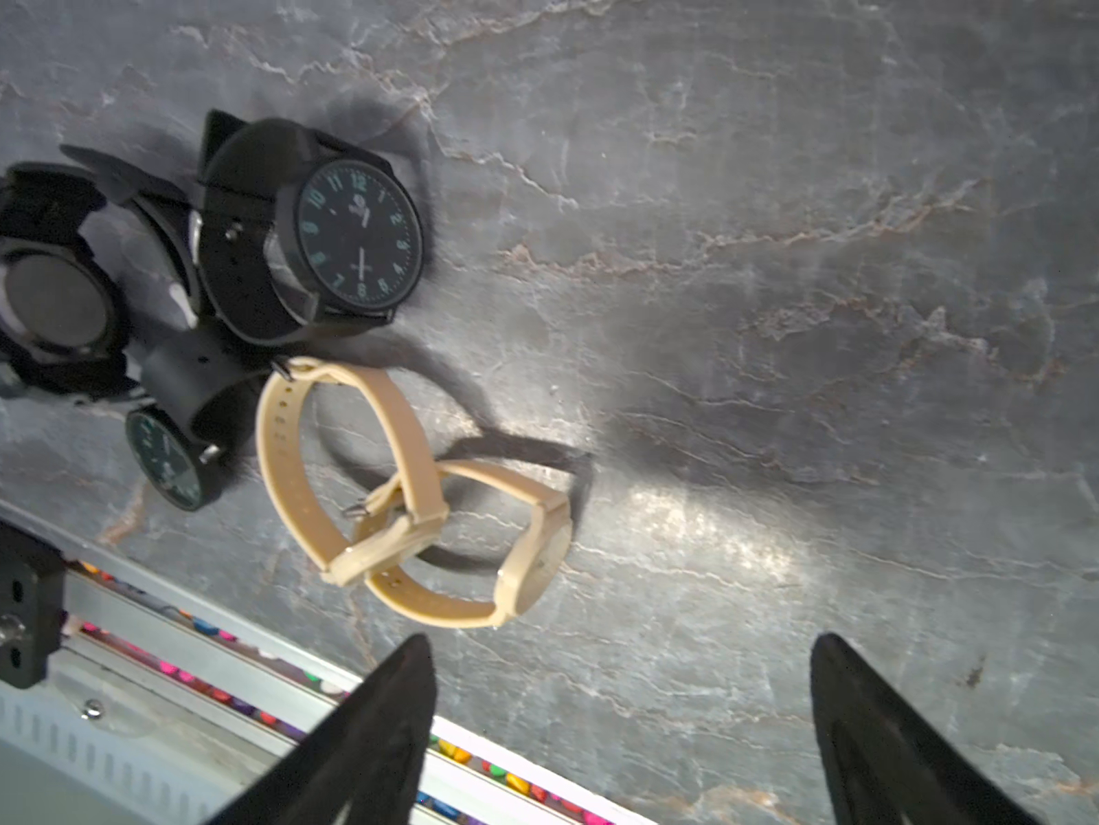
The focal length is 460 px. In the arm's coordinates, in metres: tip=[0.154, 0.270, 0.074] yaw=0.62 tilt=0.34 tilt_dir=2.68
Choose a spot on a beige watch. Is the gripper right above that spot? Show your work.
Beige watch: pixel (384, 542)
Going straight down, the gripper lands at: (653, 530)
Offset right in the picture ~ -0.072 m
Offset up in the picture ~ 0.007 m, after correcting for the viewing angle (in raw pixels, the point is below the landing spot)
Picture right, in the arm's axes = (cos(yaw), sin(yaw)) = (cos(0.62), sin(0.62)) = (0.814, 0.581)
Picture up, in the arm's axes = (-sin(yaw), cos(yaw)) = (-0.581, 0.814)
Move = offset right * picture right + offset up * picture up = -0.072 * (0.814, 0.581) + 0.007 * (-0.581, 0.814) = (-0.063, -0.036) m
Target = tip + move = (0.154, 0.270) + (-0.063, -0.036) = (0.091, 0.234) m
Length of the move = sqrt((-0.063)**2 + (-0.036)**2) = 0.073 m
Lined up (within 0.02 m)? 0.073 >= 0.02, so no
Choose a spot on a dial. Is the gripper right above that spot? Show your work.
Dial: pixel (357, 221)
Going straight down, the gripper lands at: (653, 530)
Offset right in the picture ~ -0.083 m
Offset up in the picture ~ 0.090 m
Picture right, in the arm's axes = (cos(yaw), sin(yaw)) = (cos(0.62), sin(0.62)) = (0.814, 0.581)
Picture up, in the arm's axes = (-sin(yaw), cos(yaw)) = (-0.581, 0.814)
Move = offset right * picture right + offset up * picture up = -0.083 * (0.814, 0.581) + 0.090 * (-0.581, 0.814) = (-0.120, 0.025) m
Target = tip + move = (0.154, 0.270) + (-0.120, 0.025) = (0.034, 0.295) m
Length of the move = sqrt((-0.120)**2 + 0.025**2) = 0.123 m
Lined up (within 0.02 m)? 0.123 >= 0.02, so no
